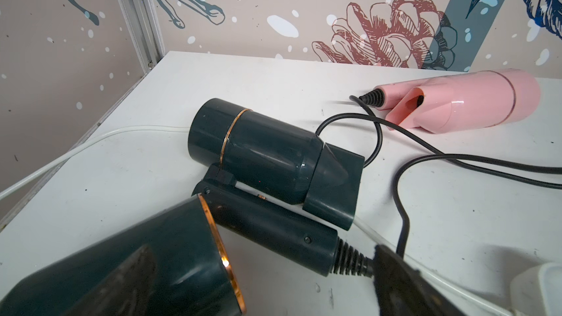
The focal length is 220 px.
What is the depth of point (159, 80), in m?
0.371
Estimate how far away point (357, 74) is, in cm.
39.5
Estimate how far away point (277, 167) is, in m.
0.184
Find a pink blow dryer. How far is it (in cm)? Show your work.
Location: (486, 98)
Edges: (447, 76), (454, 130)
Apparent span = √((454 - 447)² + (130 - 76)²) = 54 px
True span ≈ 6.1 cm
Depth = focal length · true span / apparent span = 220 · 6.1 / 54 = 24.9 cm
